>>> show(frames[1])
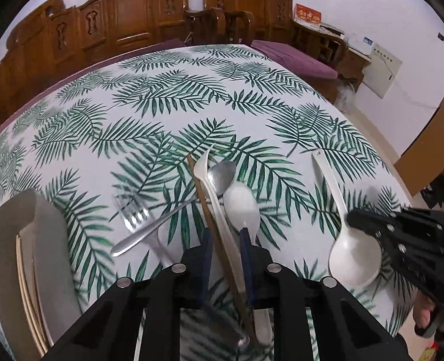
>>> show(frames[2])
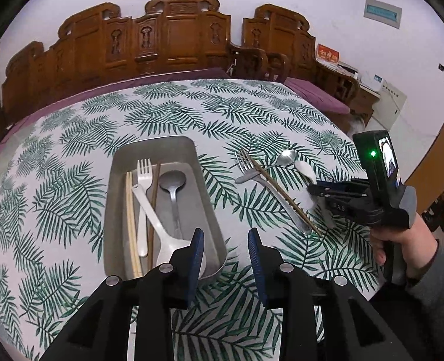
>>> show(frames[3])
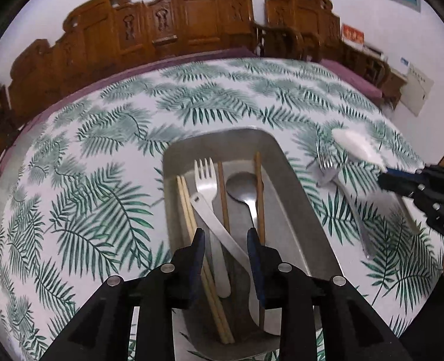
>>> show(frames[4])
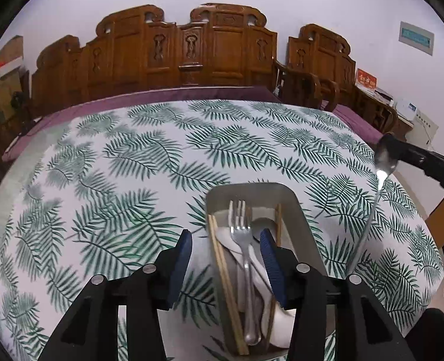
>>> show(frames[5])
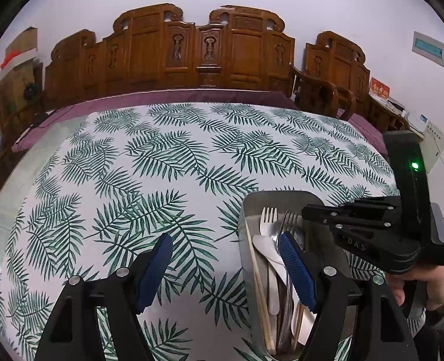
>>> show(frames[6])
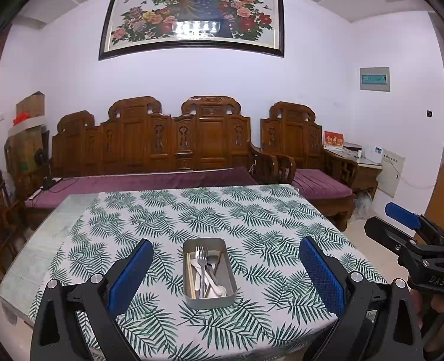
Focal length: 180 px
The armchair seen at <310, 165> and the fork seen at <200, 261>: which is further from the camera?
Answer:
The armchair
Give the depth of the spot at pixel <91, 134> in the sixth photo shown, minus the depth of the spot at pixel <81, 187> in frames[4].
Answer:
1.102 meters
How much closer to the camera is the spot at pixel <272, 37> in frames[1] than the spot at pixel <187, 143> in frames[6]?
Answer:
0.538 meters
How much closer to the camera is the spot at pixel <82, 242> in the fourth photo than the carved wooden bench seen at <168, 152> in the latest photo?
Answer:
1.327 meters
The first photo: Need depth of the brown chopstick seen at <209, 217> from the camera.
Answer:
About 0.162 meters
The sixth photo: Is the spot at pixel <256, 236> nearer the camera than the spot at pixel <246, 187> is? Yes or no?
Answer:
Yes
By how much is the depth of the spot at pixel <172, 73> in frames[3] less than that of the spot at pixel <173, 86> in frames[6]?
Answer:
0.970 meters
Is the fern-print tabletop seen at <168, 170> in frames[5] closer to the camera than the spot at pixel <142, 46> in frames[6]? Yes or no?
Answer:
Yes
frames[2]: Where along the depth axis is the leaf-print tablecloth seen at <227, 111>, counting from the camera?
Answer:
About 0.457 meters
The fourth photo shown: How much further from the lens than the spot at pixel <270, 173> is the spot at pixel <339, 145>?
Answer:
About 0.124 meters
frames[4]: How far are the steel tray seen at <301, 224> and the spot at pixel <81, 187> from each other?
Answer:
About 0.395 meters
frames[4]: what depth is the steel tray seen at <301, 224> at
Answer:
About 0.217 meters
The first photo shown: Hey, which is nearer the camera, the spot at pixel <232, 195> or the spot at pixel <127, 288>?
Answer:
The spot at pixel <127, 288>
